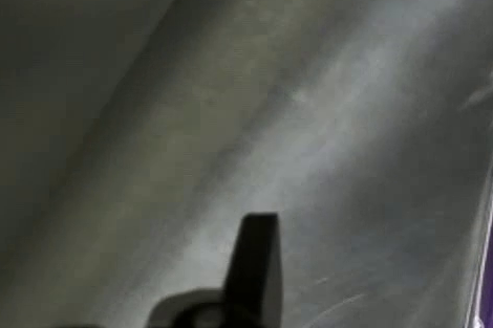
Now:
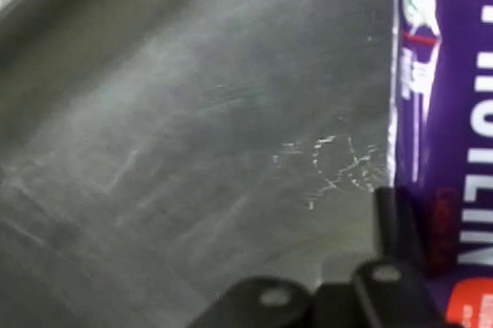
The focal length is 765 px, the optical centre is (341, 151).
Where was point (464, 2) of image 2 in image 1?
moved
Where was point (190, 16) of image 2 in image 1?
[249, 183]
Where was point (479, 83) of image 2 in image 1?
moved
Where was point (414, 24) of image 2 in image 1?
moved
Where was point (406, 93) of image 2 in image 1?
moved
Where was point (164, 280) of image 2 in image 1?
out of view
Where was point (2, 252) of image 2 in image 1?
out of view
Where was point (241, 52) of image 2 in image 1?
[342, 221]
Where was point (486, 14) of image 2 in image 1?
moved
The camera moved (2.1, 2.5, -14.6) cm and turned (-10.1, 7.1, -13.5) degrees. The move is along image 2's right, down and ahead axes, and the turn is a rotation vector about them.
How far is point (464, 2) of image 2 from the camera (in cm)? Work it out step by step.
Match in image 1: it moved, so can't triangulate
Estimated depth ≈ 13.5 cm
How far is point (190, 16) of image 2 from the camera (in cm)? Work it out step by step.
Match in image 1: (249, 183)
Lens distortion: small
Corrected for the turn = (249, 183) rotated by (10.1, -7.1, 13.5) degrees = (161, 13)
Parallax in x = 161 - 190 = -29 px
Pixels from centre = 161 - 341 = -180 px
Depth = (focal length · move right - pixels from centre · move ahead) / parallax = (765 · 2.1 - (-180) · (-14.6)) / (-29) = (1606.5 - 2628) / (-29) = -1021.5 / (-29) = 35.2 cm
